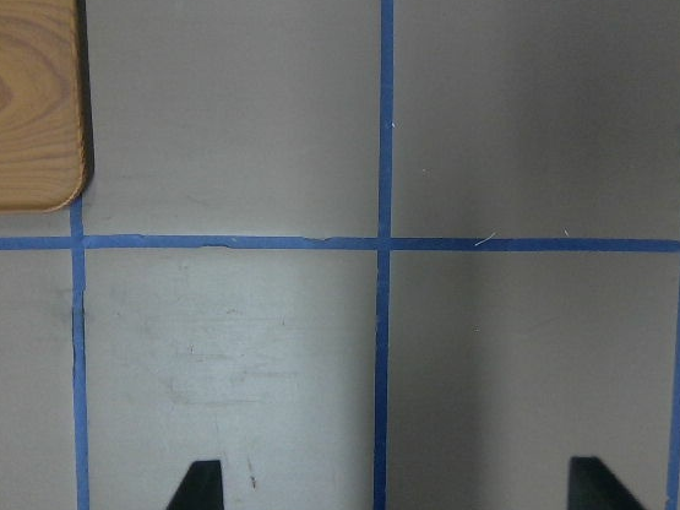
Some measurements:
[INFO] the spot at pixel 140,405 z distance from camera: 456 mm
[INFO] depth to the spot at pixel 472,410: 454 mm
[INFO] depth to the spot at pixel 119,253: 449 mm
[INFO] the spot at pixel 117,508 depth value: 461 mm
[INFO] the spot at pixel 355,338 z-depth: 451 mm
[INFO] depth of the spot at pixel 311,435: 456 mm
